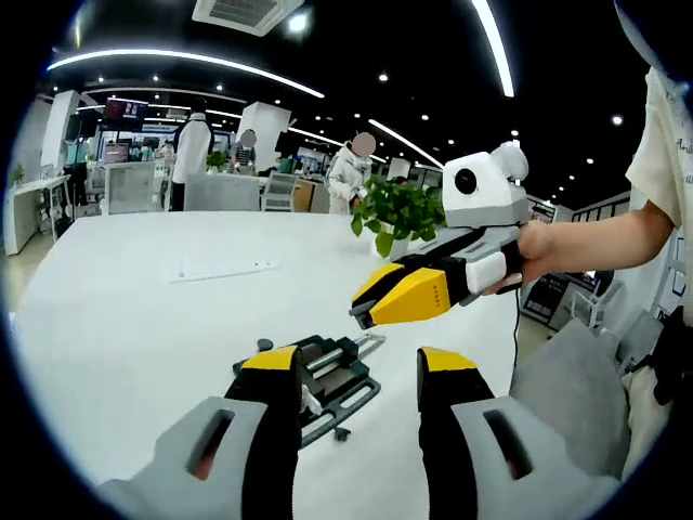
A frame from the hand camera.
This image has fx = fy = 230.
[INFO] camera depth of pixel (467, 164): 171 millimeters.
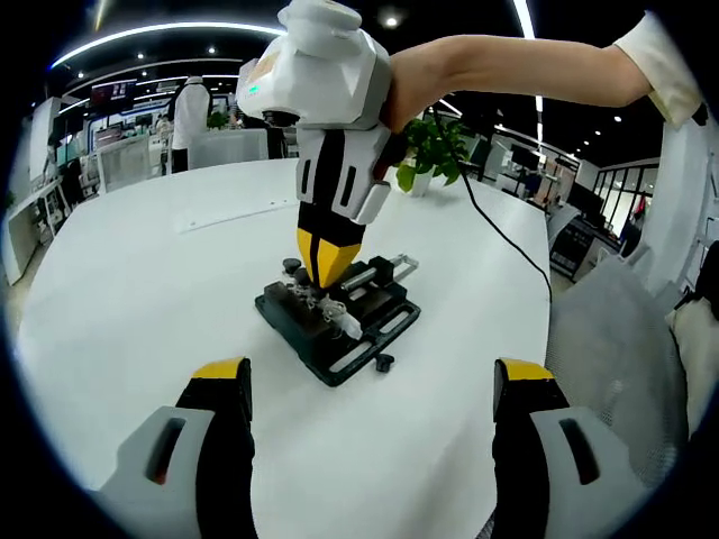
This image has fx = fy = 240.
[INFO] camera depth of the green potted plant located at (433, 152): 671 millimeters.
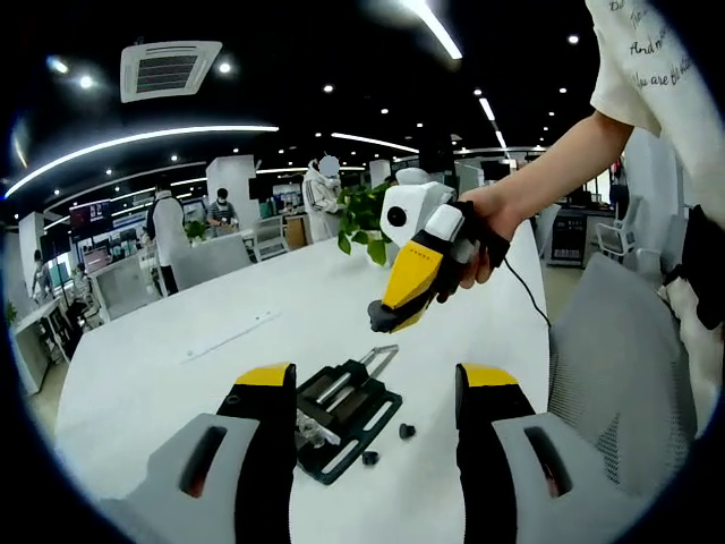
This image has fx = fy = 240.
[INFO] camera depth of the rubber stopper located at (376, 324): 129 millimeters.
